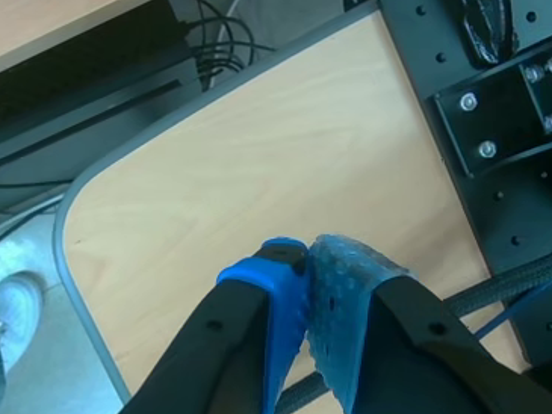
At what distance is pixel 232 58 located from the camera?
2.754 feet

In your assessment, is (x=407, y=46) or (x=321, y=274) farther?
(x=407, y=46)

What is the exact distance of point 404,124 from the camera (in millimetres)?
368

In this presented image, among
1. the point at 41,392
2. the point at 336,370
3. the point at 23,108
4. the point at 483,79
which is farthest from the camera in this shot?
the point at 41,392

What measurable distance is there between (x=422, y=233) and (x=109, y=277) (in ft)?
0.64

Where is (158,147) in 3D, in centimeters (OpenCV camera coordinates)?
(-7.0, -3.5, 35.3)

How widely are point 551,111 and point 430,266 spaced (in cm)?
11.3

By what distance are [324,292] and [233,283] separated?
25 mm

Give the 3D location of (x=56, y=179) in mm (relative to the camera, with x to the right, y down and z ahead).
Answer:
(-289, -37, 776)

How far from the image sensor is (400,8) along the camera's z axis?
35.8 centimetres

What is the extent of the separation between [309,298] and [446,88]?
10.41 inches

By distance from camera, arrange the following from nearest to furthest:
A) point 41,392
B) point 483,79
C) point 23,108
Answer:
point 483,79
point 23,108
point 41,392

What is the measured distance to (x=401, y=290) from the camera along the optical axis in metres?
0.10

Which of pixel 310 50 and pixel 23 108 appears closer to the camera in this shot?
pixel 310 50

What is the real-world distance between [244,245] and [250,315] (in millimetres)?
266

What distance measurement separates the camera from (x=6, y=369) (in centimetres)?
100.8

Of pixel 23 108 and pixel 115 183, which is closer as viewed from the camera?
pixel 115 183

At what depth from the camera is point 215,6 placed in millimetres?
1065

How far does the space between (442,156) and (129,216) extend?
19.3cm

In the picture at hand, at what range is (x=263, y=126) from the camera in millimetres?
360

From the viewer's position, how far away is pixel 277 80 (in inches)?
14.15

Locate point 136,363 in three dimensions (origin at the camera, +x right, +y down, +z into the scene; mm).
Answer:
(-86, 96, 357)

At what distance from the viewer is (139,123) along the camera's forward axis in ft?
2.31
